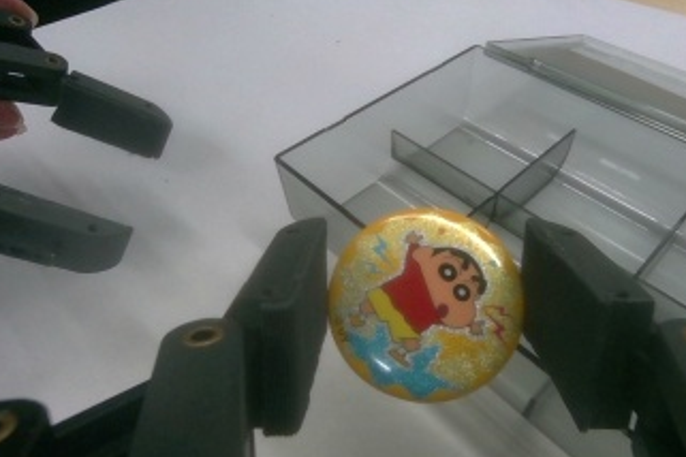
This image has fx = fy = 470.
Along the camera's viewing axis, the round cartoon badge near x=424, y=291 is 85 mm out.
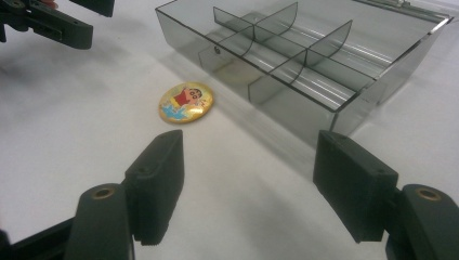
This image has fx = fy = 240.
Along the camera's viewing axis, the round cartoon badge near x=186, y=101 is 181 mm out.
